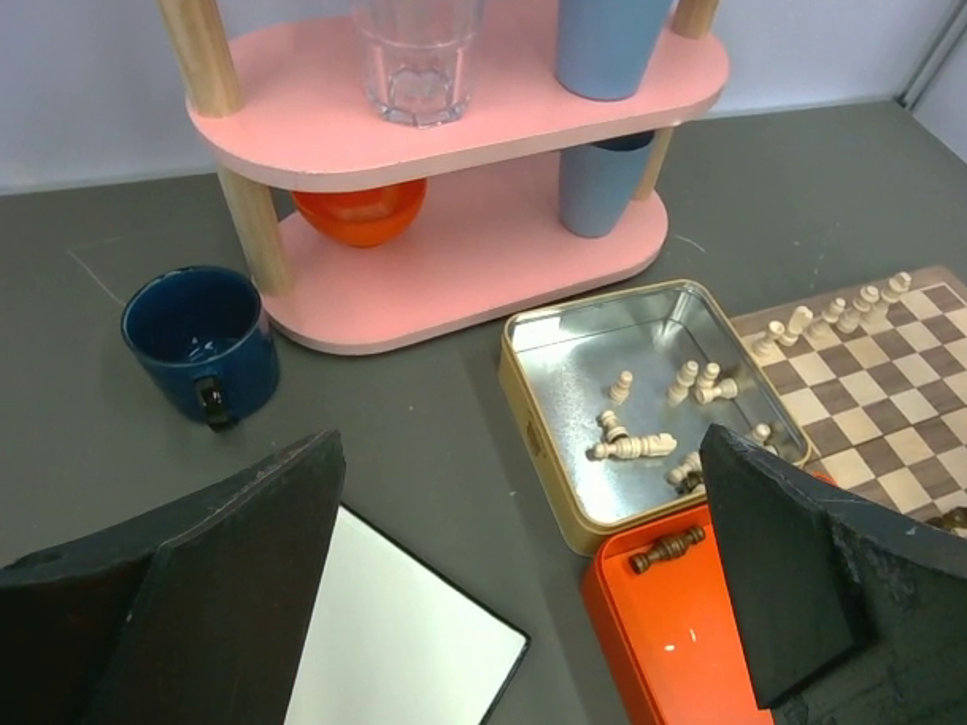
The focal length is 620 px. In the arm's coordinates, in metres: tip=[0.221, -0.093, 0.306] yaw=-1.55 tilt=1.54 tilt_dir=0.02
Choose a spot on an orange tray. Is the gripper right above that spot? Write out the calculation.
Orange tray: pixel (664, 625)
Going straight down, the gripper lands at: (477, 680)
Gap right in the picture ≈ 0.123 m
Gap up in the picture ≈ 0.040 m
Picture right, in the arm's axes = (cos(yaw), sin(yaw)) = (cos(-1.55), sin(-1.55)) = (0.021, -1.000)
Picture up, in the arm's axes = (-sin(yaw), cos(yaw)) = (1.000, 0.021)
Move = gap right · picture right + gap up · picture up = 0.123 · (0.021, -1.000) + 0.040 · (1.000, 0.021) = (0.043, -0.122) m
Target = tip + move = (0.221, -0.093) + (0.043, -0.122) = (0.264, -0.215) m
Distance to move = √(0.043² + (-0.122)²) = 0.129 m
Lined up (within 0.02 m)? 0.129 ≥ 0.02, so no
